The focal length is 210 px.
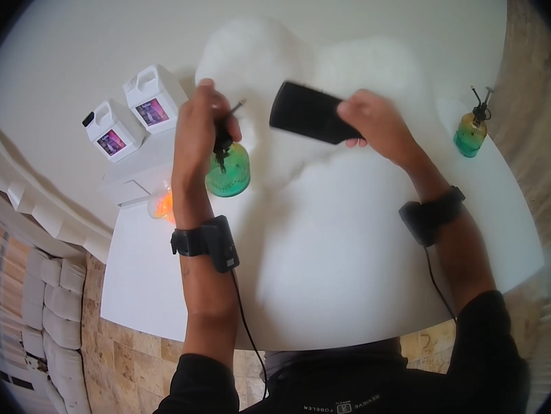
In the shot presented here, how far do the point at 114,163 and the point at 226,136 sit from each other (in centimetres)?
45.8

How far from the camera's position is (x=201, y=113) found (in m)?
0.208

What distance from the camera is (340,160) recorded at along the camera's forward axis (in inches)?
16.94

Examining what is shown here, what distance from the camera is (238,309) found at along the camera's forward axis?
276 millimetres

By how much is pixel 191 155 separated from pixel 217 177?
0.293 ft

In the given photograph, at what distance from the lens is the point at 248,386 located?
79.9 cm

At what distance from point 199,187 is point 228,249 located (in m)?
0.084

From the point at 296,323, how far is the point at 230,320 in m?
0.109

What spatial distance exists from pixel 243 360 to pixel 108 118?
3.785 feet

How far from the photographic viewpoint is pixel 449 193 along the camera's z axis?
0.722 ft

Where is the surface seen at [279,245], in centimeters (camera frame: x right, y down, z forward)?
(0.7, 6.9, 37.4)

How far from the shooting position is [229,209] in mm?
449

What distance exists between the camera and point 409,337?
29.20 inches

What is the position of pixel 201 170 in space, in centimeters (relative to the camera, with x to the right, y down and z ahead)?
(-9.0, -4.4, 24.4)

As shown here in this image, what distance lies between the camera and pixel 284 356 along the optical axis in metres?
0.444

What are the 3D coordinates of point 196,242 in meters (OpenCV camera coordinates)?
(-0.101, 0.045, 0.255)

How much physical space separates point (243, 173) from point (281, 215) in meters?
0.127

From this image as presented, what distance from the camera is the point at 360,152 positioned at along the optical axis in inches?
16.58
